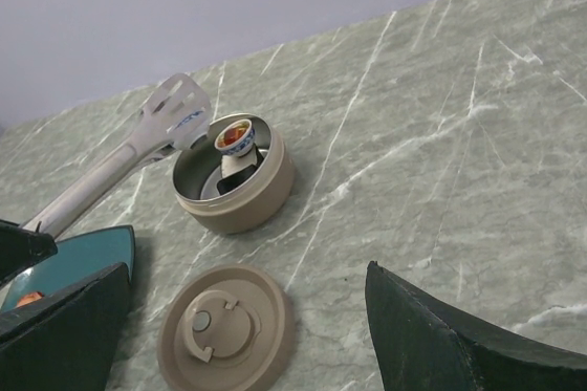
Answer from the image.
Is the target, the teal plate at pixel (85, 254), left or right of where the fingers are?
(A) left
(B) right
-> A
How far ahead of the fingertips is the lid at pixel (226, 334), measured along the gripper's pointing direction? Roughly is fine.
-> 2 inches
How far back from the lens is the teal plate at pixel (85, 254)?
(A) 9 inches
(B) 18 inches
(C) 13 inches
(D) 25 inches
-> B
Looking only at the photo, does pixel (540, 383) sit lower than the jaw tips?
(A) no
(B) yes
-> B
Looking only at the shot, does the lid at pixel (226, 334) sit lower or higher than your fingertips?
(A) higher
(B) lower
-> B
